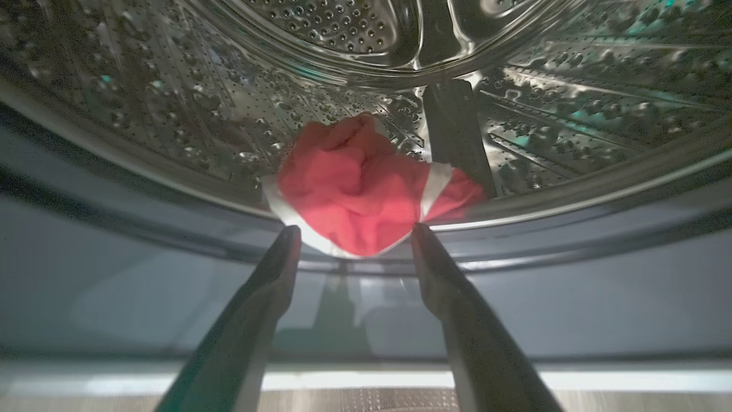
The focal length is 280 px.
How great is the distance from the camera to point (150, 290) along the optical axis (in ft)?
0.48

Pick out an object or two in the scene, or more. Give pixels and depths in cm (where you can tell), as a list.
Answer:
- perforated steel drum (171, 114)
- dark drum paddle (454, 131)
- grey gasket (85, 285): 13.0 cm

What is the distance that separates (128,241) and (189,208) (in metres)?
0.04

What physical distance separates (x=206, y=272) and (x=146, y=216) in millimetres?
48

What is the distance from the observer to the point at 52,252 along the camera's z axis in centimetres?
12.4

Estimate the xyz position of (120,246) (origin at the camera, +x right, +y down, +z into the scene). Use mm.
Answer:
(-132, 16, 147)

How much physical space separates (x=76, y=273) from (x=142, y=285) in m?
0.03

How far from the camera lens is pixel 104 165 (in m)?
0.15

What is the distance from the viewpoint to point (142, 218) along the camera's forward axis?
0.522 ft

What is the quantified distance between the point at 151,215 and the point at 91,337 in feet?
0.23

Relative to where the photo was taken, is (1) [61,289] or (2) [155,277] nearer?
(1) [61,289]

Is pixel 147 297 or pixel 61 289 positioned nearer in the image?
pixel 61 289

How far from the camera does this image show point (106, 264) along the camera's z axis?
13.9 cm

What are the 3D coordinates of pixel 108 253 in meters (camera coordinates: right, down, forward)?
(-0.134, 0.019, 0.142)

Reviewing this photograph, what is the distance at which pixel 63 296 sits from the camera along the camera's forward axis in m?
0.12

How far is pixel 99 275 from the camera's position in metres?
0.14

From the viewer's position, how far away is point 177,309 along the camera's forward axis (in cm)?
15.0
